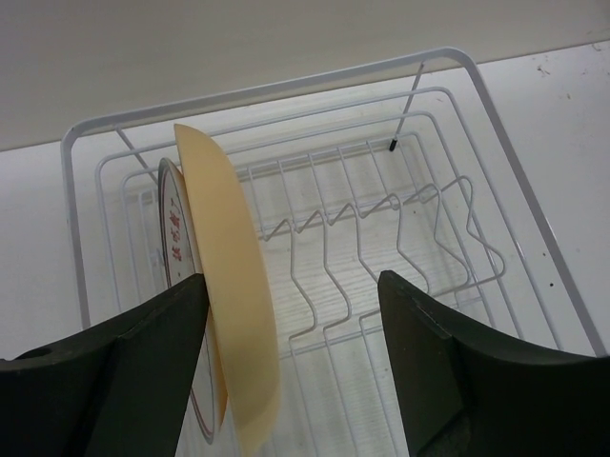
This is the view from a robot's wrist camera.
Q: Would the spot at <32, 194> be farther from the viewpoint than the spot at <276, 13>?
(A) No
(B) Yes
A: (B)
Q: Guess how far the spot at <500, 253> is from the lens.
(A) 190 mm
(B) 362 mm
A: (B)
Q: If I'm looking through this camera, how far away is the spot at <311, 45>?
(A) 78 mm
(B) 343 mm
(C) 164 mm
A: (B)
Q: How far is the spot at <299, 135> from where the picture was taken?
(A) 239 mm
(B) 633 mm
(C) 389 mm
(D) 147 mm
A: (C)
